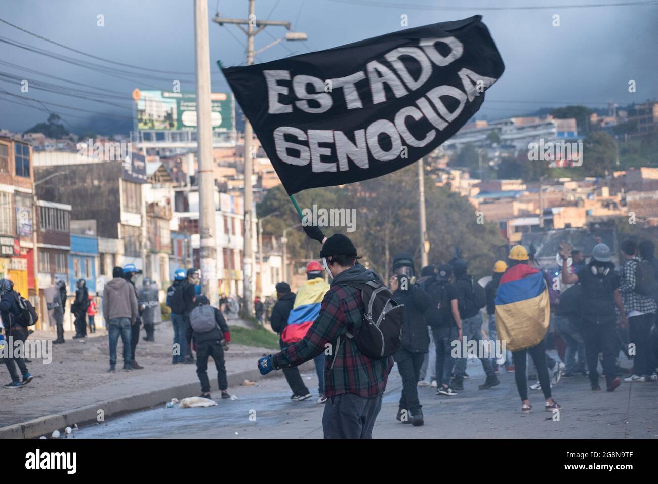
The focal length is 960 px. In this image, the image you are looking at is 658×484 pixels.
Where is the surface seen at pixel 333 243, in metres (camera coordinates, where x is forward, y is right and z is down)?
(6.12, 0.03, 0.01)

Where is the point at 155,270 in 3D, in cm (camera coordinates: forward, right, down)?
(7300, -1317, 217)

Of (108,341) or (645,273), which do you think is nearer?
(645,273)

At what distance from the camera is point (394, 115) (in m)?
7.71

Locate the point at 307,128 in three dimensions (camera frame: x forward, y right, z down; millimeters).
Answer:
(7633, -167, -903)

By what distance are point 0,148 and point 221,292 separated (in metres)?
28.4

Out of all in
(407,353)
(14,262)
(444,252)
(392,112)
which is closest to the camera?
(392,112)

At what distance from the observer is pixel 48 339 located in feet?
94.0

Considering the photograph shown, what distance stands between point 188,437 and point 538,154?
11605 millimetres

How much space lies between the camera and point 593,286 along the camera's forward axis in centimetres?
1250

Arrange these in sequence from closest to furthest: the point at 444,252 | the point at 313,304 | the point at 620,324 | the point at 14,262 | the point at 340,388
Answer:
the point at 340,388 < the point at 313,304 < the point at 620,324 < the point at 14,262 < the point at 444,252

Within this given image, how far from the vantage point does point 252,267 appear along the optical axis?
1382 inches

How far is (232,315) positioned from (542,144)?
14.7 metres

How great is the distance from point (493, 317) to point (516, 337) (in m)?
5.72

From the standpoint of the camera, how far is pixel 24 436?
1013 cm

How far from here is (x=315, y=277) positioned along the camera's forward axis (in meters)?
12.5

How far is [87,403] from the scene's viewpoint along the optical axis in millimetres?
12516

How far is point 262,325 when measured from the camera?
3172 centimetres

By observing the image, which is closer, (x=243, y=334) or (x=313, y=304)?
(x=313, y=304)

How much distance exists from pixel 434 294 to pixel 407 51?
6.25 meters

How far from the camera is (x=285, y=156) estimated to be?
7574 millimetres

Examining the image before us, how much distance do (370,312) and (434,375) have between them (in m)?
10.1

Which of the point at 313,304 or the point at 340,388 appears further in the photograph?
the point at 313,304
